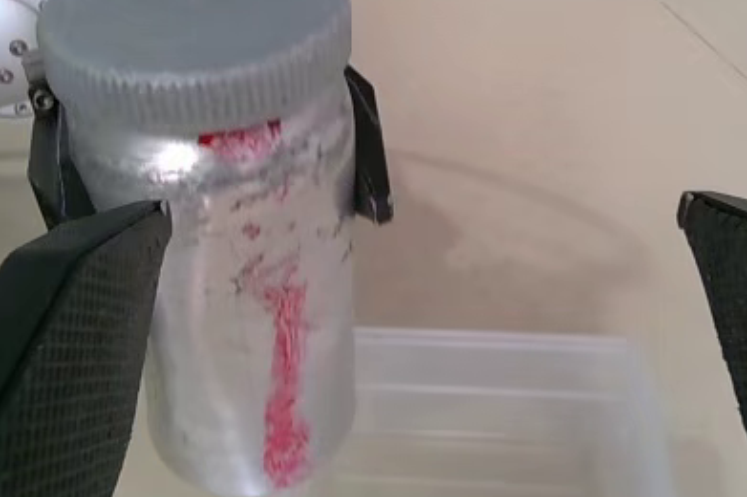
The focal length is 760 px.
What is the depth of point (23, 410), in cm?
6.0
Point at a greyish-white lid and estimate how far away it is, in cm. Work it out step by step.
Location: (188, 39)
Edges: (41, 52), (349, 24)
Size in the image = sqrt((349 - 41)^2 + (52 - 24)^2) = 309 px
True size ≈ 4.7 cm
Depth = focal length * true size / size in the image = 760 * 4.7 / 309 = 11.6 cm
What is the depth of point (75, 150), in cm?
12.5
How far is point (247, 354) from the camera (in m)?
0.135
